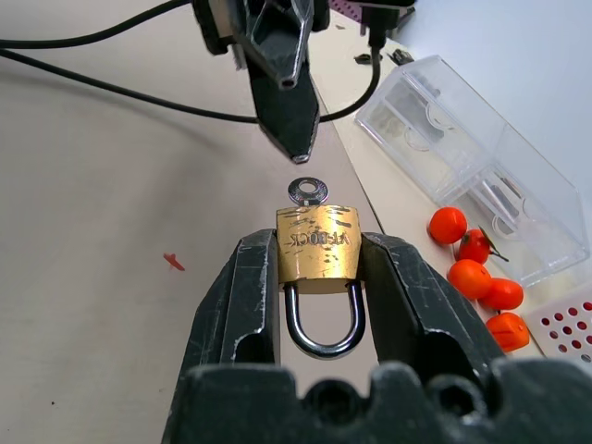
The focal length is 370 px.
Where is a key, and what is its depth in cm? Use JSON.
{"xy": [307, 191], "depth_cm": 11.3}
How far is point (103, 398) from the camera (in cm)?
16.8
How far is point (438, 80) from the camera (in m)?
0.561
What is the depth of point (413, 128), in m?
0.443
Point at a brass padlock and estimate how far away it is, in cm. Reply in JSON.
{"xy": [318, 250], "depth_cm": 9.2}
